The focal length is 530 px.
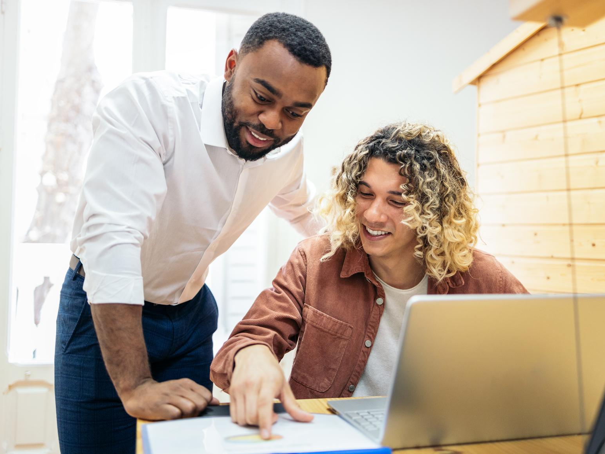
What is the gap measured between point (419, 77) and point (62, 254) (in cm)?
205

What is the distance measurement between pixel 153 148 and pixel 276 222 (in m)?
1.56

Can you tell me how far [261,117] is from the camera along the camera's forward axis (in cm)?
118

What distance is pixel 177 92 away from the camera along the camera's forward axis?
126cm

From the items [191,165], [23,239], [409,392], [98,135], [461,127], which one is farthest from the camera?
[461,127]

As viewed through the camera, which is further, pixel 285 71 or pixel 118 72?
pixel 118 72

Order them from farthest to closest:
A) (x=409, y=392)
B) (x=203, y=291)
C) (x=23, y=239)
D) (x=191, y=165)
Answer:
1. (x=23, y=239)
2. (x=203, y=291)
3. (x=191, y=165)
4. (x=409, y=392)

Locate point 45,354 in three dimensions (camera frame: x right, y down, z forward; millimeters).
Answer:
(-1198, 596, 2506)

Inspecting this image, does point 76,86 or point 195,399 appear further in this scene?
point 76,86

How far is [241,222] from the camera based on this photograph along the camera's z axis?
1499 mm

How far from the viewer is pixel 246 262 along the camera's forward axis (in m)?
2.69

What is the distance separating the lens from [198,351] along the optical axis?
1478 mm

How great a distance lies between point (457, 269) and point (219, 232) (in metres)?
0.63

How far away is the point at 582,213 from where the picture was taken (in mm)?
1964

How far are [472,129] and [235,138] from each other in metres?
2.09

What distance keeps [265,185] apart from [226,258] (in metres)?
1.23

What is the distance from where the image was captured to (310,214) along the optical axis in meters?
1.83

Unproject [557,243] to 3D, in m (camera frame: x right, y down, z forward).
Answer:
(1.03, 0.06, 2.12)

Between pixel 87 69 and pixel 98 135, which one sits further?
pixel 87 69

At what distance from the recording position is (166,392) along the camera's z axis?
880 millimetres

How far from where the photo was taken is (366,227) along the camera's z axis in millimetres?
1380

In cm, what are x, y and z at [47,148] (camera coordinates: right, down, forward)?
(-118, -36, 249)

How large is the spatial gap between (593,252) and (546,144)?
508 millimetres
